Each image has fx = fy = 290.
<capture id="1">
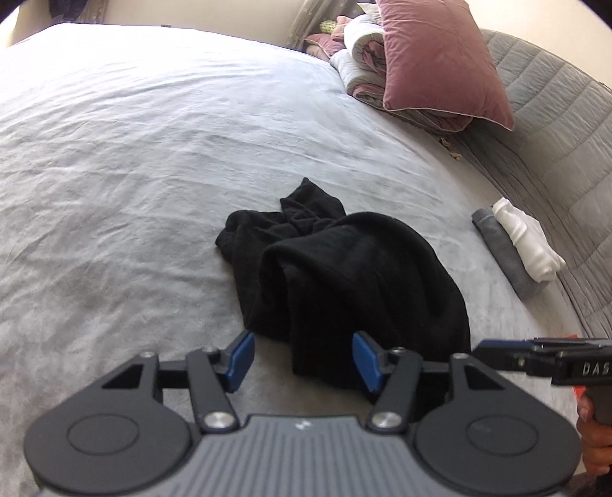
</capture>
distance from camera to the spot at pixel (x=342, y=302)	16.1 cm
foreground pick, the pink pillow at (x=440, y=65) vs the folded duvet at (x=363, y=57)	the pink pillow
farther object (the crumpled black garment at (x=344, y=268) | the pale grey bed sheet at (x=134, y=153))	the pale grey bed sheet
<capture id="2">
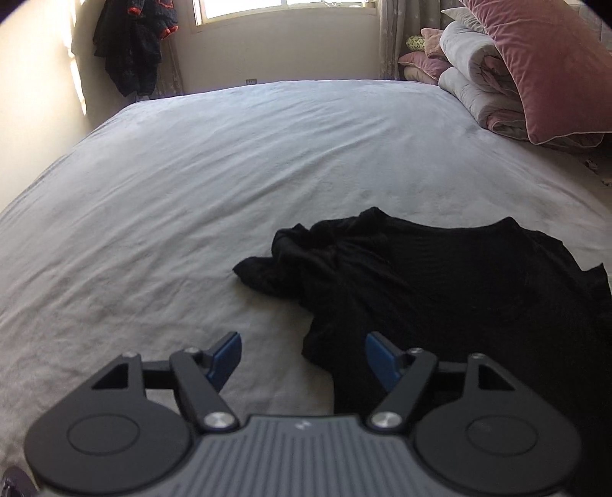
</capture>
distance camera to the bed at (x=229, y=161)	46.4 cm
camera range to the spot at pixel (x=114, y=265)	29.7 cm
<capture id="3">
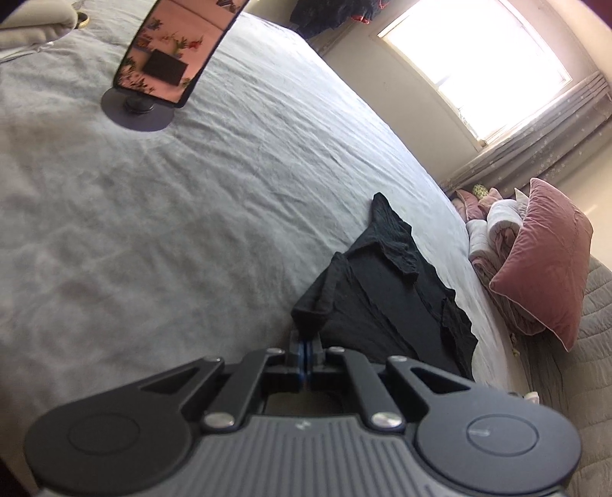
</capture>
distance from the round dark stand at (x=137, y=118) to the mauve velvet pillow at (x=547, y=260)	109.7 cm
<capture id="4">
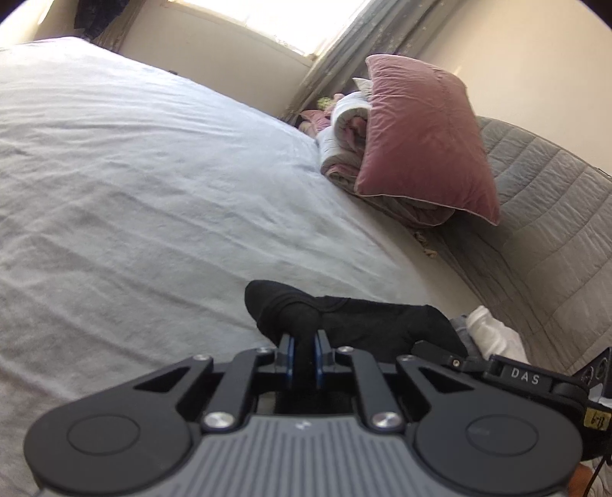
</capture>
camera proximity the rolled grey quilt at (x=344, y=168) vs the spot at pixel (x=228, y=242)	the spot at pixel (x=228, y=242)
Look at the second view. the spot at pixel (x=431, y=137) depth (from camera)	51.2 cm
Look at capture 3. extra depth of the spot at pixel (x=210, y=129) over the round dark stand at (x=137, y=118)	6.5 cm
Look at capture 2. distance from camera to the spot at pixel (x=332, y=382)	19.4 cm
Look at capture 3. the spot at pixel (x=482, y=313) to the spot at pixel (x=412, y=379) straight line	76.7 cm
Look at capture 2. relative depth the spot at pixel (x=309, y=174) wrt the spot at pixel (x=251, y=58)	-131.9 cm
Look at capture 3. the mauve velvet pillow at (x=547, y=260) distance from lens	69.5 cm
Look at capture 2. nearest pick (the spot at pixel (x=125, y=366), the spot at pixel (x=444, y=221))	the spot at pixel (x=125, y=366)
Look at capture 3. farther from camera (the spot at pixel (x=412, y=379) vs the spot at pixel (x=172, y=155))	the spot at pixel (x=172, y=155)
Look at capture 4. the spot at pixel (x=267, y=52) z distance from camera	179.6 cm
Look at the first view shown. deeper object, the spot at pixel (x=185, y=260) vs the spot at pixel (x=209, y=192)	the spot at pixel (x=209, y=192)
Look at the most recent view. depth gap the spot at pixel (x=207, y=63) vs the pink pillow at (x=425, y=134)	113.2 cm
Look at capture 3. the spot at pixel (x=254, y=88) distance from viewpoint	42.7 cm
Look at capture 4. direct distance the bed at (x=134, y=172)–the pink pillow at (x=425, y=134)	65.7 cm
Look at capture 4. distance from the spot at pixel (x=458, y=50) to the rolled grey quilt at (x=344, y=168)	169.3 cm
